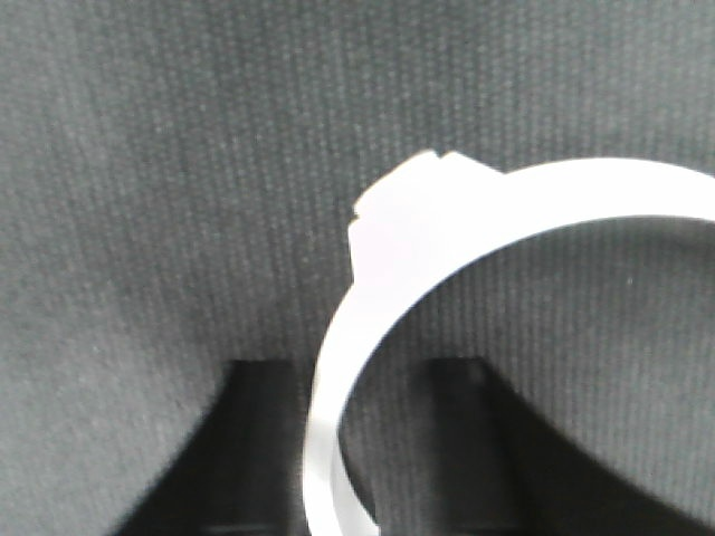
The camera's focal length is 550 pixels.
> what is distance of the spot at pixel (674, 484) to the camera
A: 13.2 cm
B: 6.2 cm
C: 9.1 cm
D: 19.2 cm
A: 13.2 cm
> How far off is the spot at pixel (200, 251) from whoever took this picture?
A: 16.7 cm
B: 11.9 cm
B: 11.9 cm
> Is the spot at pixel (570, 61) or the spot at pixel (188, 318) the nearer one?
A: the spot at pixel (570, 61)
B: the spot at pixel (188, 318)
A: the spot at pixel (570, 61)
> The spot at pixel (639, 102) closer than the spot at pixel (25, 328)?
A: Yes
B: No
A: Yes
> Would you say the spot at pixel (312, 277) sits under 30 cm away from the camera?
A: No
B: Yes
B: Yes
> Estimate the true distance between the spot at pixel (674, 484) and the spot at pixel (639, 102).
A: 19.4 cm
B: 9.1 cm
B: 9.1 cm
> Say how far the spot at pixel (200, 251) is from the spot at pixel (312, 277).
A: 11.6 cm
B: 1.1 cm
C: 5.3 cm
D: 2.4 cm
D: 2.4 cm
